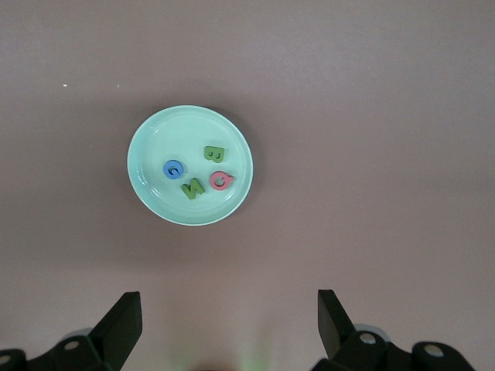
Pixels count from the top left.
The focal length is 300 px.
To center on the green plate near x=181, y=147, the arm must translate left.
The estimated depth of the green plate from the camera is 19.0 inches.
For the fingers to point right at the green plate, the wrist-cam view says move up.
